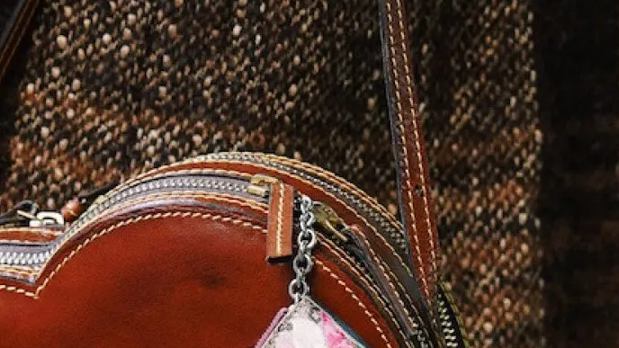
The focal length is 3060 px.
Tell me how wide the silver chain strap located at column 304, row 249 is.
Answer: 0.6cm
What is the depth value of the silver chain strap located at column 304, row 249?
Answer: 97.2cm
